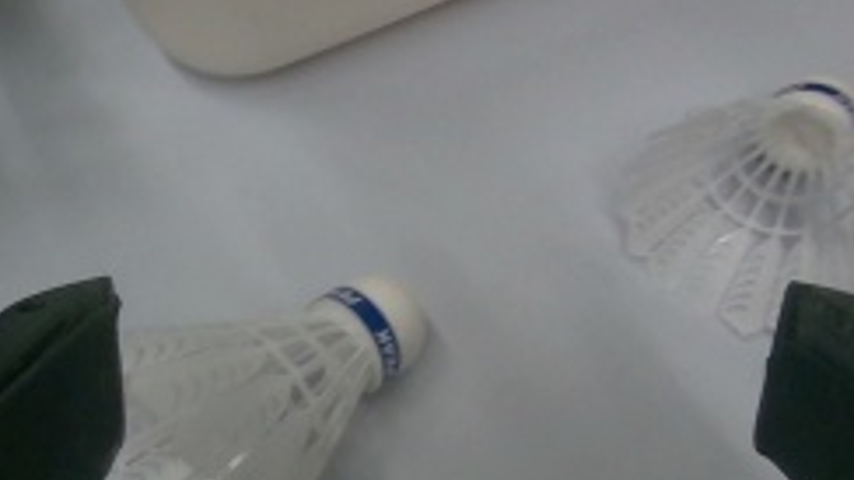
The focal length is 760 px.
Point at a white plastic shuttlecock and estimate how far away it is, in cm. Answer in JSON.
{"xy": [246, 390], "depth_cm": 14.4}
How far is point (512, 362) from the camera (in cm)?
19.9
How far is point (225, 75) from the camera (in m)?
0.231
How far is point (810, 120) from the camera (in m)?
0.212
